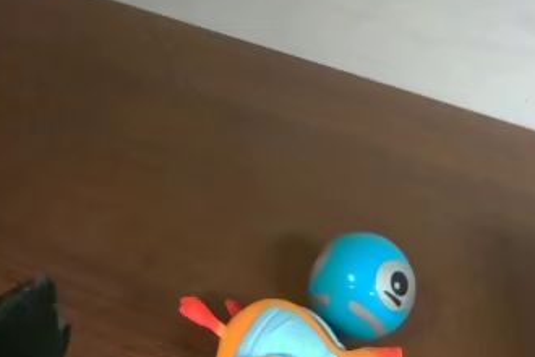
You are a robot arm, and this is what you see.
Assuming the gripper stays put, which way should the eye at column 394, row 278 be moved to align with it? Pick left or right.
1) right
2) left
2)
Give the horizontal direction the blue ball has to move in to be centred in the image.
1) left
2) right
1)
